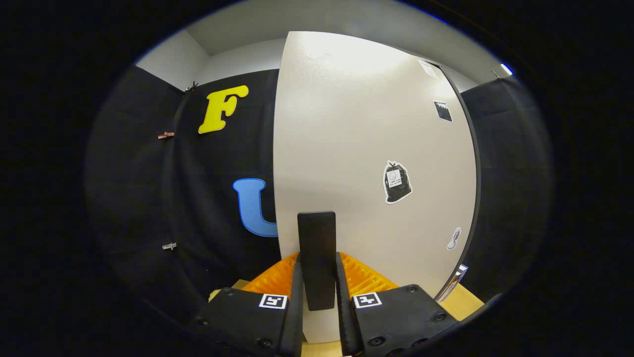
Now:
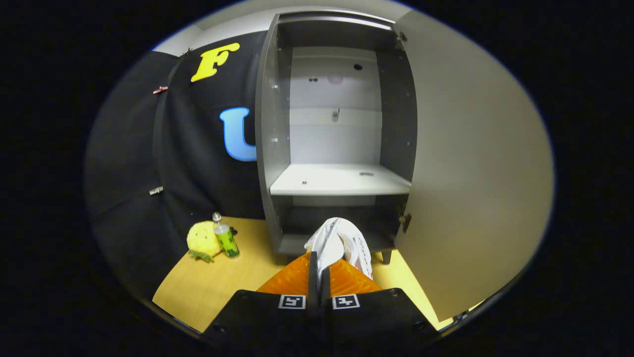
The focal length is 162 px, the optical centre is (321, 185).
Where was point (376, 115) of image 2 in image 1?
hidden
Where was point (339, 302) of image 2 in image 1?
on the gripper
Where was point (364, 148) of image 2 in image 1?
hidden
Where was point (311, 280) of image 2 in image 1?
on the gripper
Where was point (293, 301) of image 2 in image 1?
on the gripper
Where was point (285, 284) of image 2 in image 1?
on the gripper
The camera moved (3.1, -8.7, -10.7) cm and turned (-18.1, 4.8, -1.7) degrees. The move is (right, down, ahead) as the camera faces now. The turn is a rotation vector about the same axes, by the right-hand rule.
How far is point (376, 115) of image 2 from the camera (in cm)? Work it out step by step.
Match in image 1: hidden, so can't triangulate
Estimated depth ≈ 53.2 cm
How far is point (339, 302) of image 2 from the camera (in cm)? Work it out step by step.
Match in image 1: it moves with the camera, so can't triangulate
Estimated depth ≈ 6.0 cm
